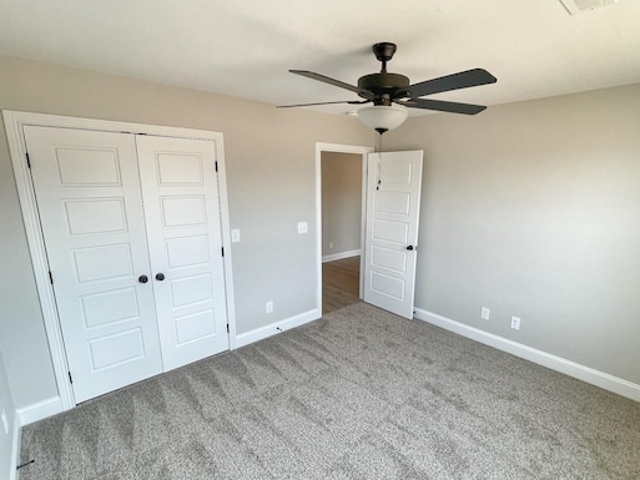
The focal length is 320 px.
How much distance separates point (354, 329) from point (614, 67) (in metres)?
3.14

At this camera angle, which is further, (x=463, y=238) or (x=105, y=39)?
(x=463, y=238)

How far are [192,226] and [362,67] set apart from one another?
1.92 meters

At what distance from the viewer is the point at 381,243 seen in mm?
4063

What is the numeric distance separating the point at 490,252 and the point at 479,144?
1.11 meters

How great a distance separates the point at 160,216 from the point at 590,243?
3586mm

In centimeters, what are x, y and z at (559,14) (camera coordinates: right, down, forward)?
(107, -100, 133)

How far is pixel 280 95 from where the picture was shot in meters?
2.86

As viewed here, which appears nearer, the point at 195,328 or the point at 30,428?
the point at 30,428

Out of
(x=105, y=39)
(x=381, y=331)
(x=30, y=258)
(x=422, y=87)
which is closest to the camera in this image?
(x=422, y=87)

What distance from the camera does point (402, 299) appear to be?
390 cm

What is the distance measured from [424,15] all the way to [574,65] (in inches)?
48.4

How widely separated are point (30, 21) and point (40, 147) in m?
0.89

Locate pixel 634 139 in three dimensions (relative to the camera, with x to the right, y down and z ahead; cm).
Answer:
(235, -75, 215)

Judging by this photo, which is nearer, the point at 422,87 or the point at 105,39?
the point at 422,87

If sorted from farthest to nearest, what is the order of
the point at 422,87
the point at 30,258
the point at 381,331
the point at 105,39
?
the point at 381,331 > the point at 30,258 > the point at 105,39 > the point at 422,87

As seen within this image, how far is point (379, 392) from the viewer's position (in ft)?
8.36

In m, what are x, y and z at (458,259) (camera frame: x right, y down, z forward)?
(1.57, 0.23, 3.40)

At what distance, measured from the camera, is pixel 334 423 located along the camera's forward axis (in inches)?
88.4

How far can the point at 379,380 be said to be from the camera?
2.69 m

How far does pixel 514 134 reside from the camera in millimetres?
2807

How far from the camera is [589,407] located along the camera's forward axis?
2243 mm

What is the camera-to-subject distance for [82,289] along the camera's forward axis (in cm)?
253
